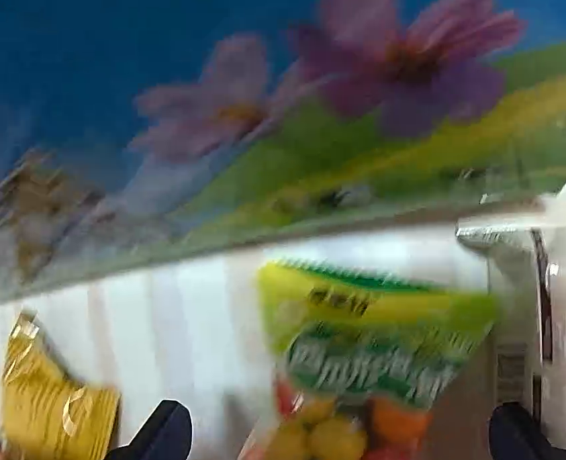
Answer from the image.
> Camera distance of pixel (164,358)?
approx. 174 millimetres
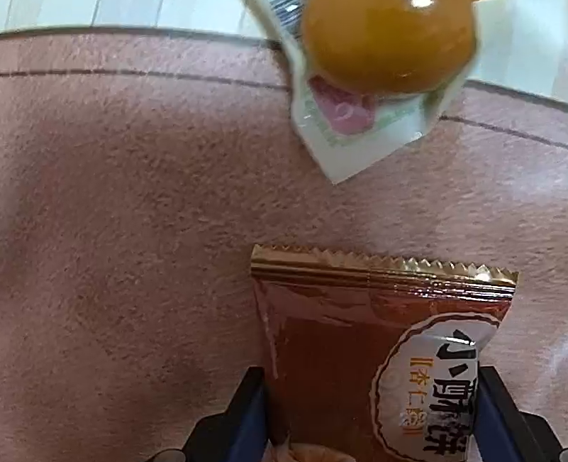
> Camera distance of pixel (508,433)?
approx. 73 millimetres
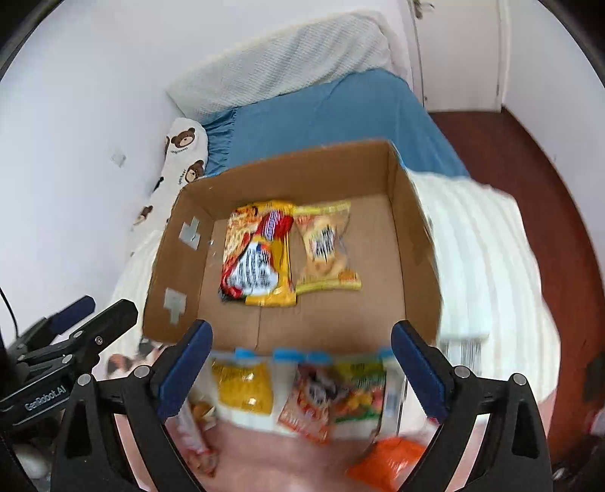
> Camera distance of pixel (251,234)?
approx. 329 millimetres
